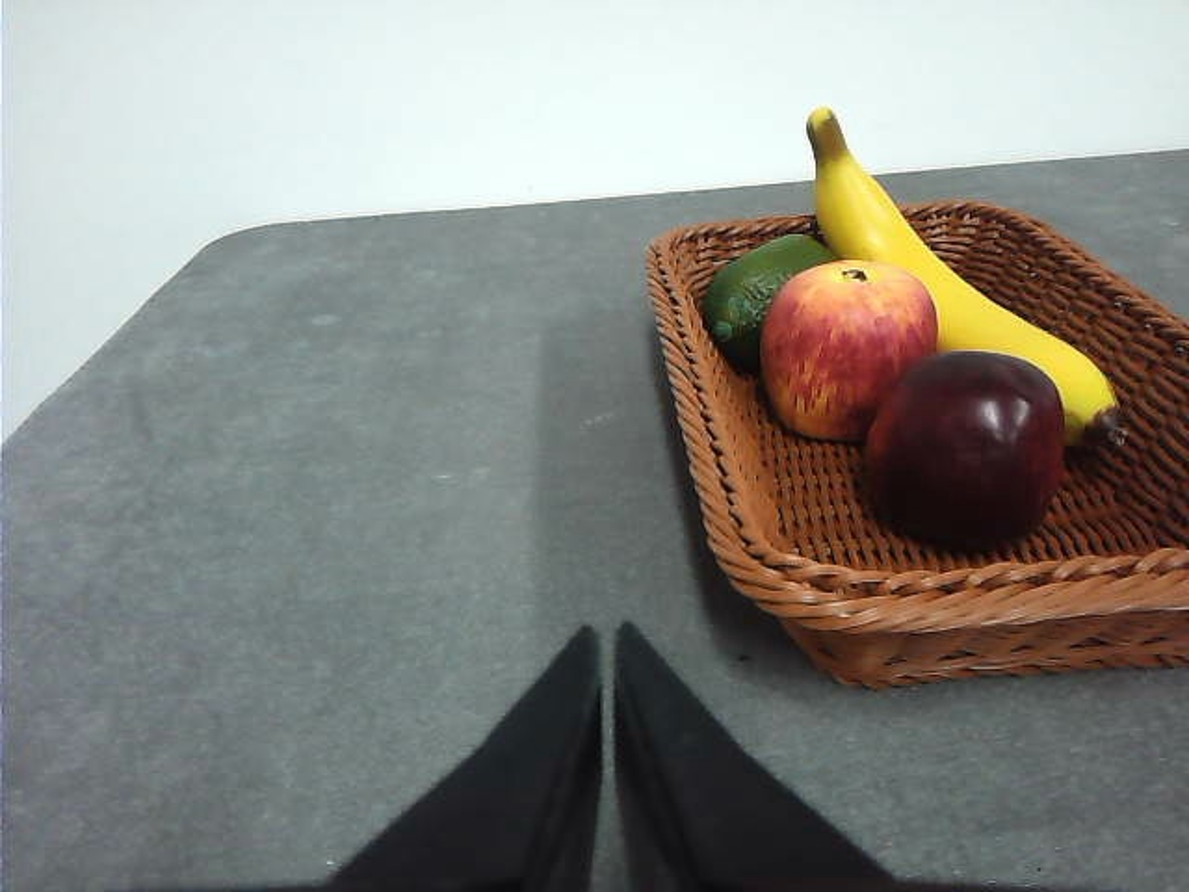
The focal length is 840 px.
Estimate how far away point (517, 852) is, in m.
0.071
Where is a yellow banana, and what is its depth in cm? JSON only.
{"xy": [864, 227], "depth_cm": 39.3}
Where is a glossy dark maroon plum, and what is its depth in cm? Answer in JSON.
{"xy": [963, 459], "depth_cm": 26.5}
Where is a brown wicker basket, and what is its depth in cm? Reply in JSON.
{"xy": [885, 608], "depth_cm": 20.7}
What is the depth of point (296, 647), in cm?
28.8
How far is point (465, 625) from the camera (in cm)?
29.2
